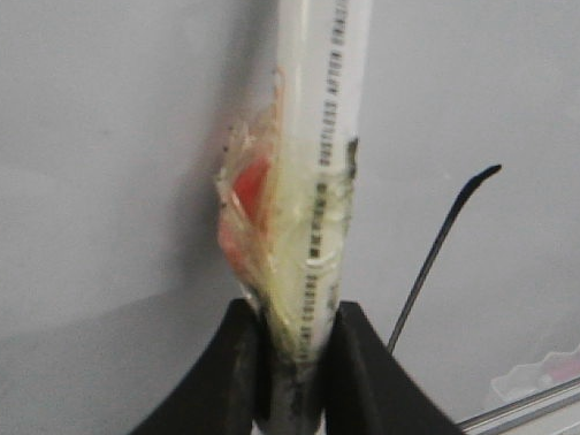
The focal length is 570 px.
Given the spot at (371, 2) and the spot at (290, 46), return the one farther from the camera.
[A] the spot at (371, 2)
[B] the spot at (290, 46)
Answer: [A]
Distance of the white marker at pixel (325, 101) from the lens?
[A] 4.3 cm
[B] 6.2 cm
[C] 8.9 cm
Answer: [C]
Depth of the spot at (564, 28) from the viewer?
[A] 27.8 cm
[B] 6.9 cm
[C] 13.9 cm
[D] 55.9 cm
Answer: [C]
